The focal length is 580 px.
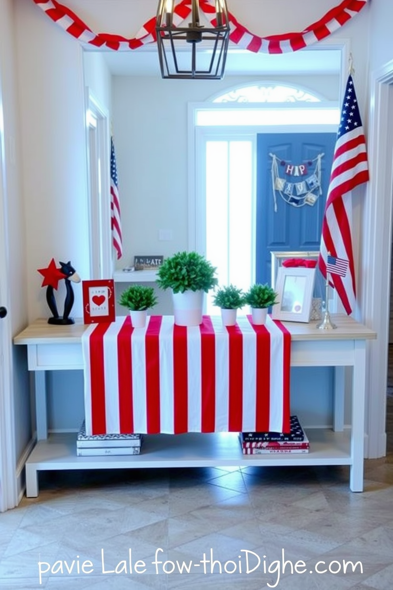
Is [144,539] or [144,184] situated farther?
[144,184]

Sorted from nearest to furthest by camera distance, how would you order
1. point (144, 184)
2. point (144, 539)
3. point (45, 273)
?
point (144, 539), point (45, 273), point (144, 184)

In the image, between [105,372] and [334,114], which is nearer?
[105,372]

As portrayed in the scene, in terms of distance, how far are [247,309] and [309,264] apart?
0.79 metres

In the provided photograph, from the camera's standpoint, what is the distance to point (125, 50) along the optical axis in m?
2.95

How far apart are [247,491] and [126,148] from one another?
206cm

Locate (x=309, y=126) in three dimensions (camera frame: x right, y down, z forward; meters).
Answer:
(0.66, -0.98, 3.39)

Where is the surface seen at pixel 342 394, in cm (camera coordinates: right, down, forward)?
(80, 55, 318)

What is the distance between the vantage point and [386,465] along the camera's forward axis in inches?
123

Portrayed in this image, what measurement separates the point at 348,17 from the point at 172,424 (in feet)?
7.22

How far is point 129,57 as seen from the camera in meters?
3.16

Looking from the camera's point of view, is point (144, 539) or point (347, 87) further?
point (347, 87)

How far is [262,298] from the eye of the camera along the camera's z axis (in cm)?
275

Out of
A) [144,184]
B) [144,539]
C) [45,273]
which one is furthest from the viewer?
[144,184]

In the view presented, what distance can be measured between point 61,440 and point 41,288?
0.80 metres

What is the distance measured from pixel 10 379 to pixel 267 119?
2065mm

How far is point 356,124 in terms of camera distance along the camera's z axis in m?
2.98

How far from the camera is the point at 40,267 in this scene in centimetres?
307

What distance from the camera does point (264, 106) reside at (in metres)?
3.43

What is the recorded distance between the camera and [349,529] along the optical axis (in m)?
2.45

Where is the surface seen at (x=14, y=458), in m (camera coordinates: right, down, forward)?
(-0.83, 0.75, 2.64)

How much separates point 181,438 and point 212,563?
86 cm

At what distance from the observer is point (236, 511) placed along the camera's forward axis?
8.55 ft
